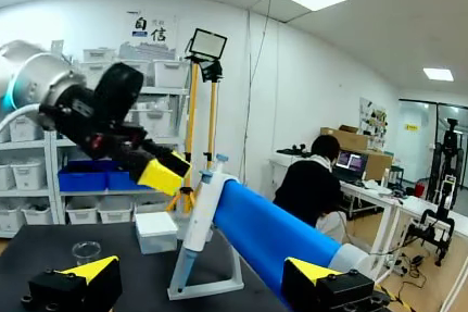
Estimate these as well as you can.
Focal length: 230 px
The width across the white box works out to 0.109 m.
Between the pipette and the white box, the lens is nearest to the pipette.
